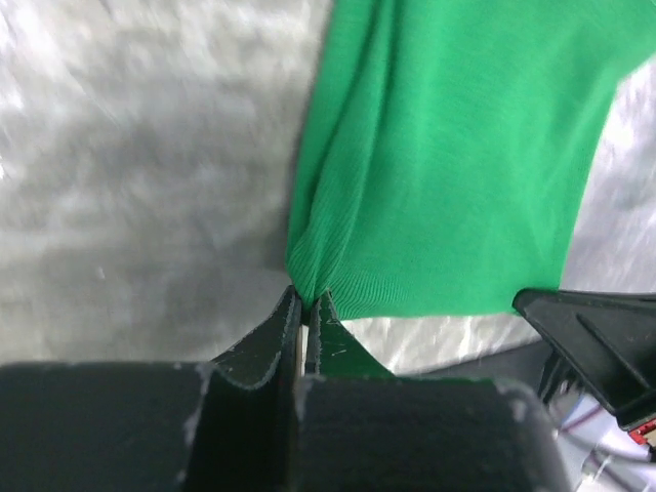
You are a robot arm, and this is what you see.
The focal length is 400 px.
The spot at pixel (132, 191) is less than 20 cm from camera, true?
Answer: yes
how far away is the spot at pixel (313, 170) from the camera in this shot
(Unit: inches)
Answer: It's about 5.9 in away.
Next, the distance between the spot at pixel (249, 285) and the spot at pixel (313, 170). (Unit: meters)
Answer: Close to 0.052 m.
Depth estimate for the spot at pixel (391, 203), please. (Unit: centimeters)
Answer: Its depth is about 17.4 cm.
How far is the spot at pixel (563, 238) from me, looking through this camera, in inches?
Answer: 10.3 in or so.
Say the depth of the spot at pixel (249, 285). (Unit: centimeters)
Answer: Depth: 16.2 cm.
